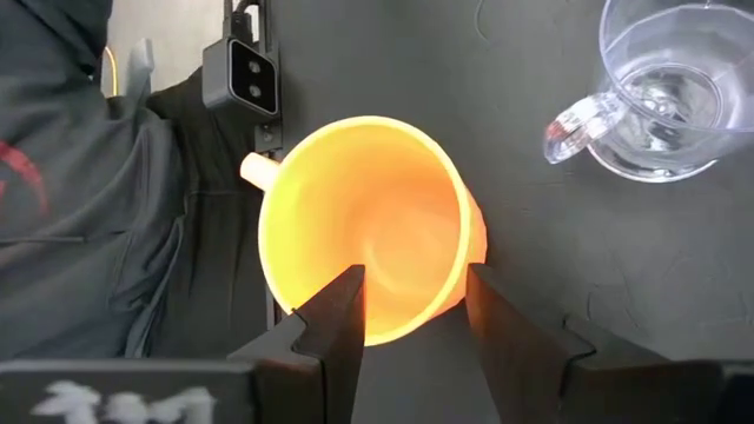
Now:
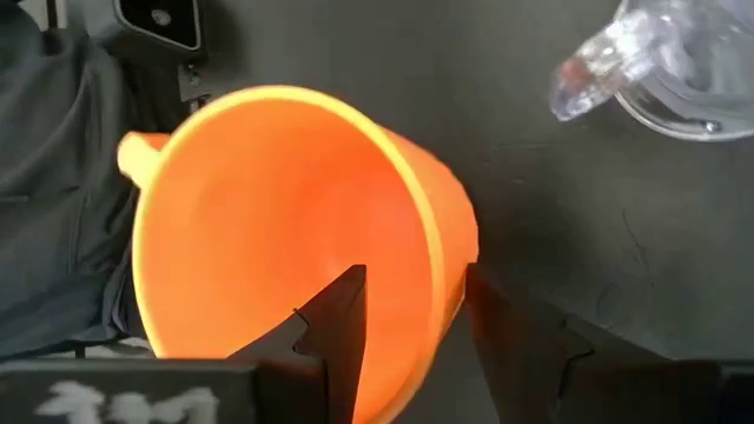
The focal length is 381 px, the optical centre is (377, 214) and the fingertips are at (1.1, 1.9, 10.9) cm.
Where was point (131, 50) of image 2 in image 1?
[229, 115]
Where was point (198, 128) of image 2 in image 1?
[305, 149]
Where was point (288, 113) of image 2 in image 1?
[366, 139]
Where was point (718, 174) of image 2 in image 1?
[668, 206]
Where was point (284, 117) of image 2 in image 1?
[362, 142]
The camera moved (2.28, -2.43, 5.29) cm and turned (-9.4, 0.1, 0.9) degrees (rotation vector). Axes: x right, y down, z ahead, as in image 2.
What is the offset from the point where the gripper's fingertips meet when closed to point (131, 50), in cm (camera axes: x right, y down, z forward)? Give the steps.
Match in image 1: (229, 115)
Lens distortion: small
Corrected for the turn = (229, 115) rotated by (9.4, -0.1, -0.9) degrees = (217, 47)
Parallax in x = 217 − 131 = 86 px
Pixels from centre = 217 − 377 = -160 px
Depth = (focal length × move right − pixels from centre × move ahead) ÷ parallax = (381 × 2.28 − (-160) × 5.29) ÷ 86 = (868.68 − (-846.4)) ÷ 86 = 1715.08 ÷ 86 = 19.9 cm
Right of the camera ≈ -13.0 cm
Down from the camera ≈ -8.8 cm
From the fingertips = (right, down, depth) − fingertips = (-13.0, -8.8, 19.9) − (1.1, 1.9, 10.9) = (-14.1, -10.7, 9.0) cm
Would closing now pinch that exact spot? no
